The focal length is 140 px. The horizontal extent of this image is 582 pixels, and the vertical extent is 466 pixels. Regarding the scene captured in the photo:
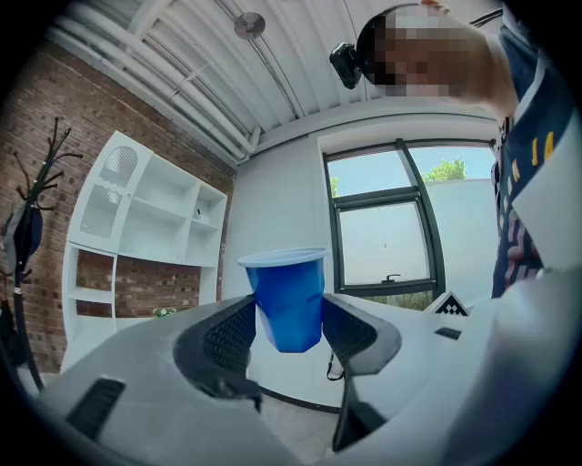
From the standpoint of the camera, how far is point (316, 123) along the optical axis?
1.261m

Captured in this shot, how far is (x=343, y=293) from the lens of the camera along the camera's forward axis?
3.683ft

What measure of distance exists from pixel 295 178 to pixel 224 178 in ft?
3.027

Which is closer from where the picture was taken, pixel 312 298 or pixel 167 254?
pixel 312 298

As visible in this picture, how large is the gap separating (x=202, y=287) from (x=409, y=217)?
6.637 feet

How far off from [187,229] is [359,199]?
150.8 cm

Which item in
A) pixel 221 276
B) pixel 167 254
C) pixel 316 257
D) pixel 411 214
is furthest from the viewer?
pixel 221 276

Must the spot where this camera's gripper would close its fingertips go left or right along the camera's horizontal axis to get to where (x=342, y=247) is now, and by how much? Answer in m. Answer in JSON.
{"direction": "right", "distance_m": 0.483}

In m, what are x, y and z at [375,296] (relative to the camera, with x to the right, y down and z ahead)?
(0.737, 0.572, 1.026)

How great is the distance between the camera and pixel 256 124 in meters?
1.460

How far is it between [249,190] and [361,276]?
1.516 meters

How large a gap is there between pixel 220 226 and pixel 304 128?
1368 mm

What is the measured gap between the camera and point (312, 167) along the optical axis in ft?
4.152

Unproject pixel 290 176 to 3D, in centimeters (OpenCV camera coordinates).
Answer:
(-0.5, -57.4, 136.9)

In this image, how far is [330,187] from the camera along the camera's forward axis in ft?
4.612

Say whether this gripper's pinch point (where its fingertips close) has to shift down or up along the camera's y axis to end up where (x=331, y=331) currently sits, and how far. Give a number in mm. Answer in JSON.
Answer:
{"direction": "down", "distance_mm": 29}

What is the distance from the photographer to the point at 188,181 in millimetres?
916

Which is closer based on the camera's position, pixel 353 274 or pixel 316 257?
pixel 316 257

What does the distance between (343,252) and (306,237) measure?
423 millimetres

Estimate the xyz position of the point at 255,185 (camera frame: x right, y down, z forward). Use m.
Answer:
(-0.414, -0.544, 1.549)

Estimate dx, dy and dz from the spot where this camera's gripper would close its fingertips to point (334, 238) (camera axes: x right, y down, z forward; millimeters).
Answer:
(402, 12, 1156)

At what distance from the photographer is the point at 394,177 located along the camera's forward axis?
1204 mm

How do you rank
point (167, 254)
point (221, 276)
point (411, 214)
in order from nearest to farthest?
point (167, 254) → point (411, 214) → point (221, 276)

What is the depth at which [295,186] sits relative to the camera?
1.312 meters

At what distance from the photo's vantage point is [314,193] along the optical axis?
1.183 m

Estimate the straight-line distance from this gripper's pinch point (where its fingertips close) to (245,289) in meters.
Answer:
1.336

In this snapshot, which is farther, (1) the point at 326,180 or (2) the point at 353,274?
(1) the point at 326,180
